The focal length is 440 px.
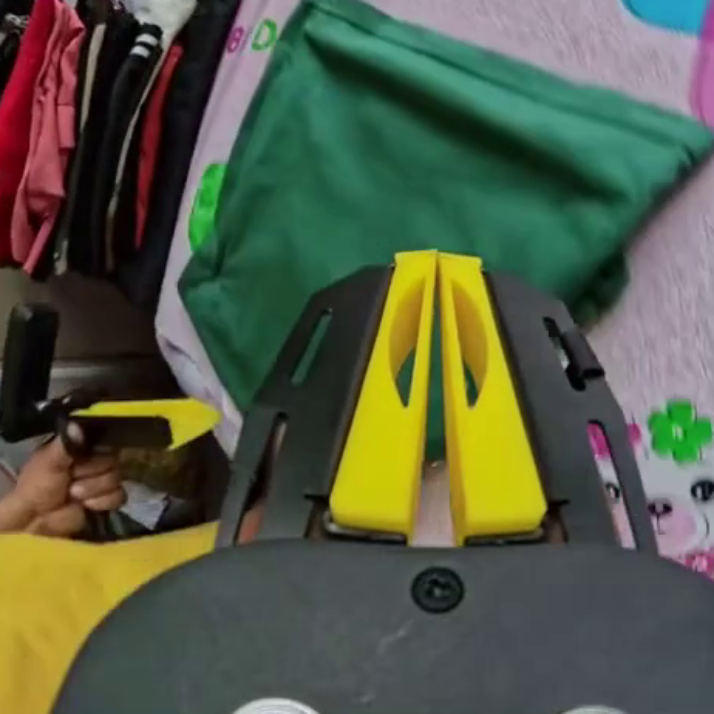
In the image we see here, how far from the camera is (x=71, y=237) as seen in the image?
2.033 ft

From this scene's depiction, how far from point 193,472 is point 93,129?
2341mm

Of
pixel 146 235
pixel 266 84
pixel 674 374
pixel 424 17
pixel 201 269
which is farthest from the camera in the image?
pixel 146 235

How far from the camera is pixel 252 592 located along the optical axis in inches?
2.10

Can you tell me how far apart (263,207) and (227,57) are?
0.332m

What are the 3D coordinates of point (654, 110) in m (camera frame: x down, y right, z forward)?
(-0.139, 0.175, 0.188)

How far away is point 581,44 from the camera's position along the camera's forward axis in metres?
0.213

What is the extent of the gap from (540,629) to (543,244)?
228 mm

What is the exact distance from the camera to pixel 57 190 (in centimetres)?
54.8

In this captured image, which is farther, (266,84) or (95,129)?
(95,129)

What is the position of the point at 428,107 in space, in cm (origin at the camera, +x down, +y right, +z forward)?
(-19.0, 5.2, 29.3)

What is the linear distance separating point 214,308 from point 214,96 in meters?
0.335

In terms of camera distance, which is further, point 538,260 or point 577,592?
point 538,260

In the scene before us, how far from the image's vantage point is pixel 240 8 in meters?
0.525

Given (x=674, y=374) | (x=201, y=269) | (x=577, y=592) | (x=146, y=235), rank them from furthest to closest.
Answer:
(x=146, y=235) → (x=201, y=269) → (x=674, y=374) → (x=577, y=592)

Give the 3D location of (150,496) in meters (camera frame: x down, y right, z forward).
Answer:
(0.927, -1.310, 2.630)

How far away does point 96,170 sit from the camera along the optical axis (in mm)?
593

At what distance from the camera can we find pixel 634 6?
181 millimetres

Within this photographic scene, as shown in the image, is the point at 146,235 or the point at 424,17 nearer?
the point at 424,17

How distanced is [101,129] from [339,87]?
18.17 inches

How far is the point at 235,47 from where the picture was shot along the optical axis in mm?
527

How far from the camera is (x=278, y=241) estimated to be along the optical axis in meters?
0.405

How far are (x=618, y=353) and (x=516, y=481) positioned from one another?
0.209m
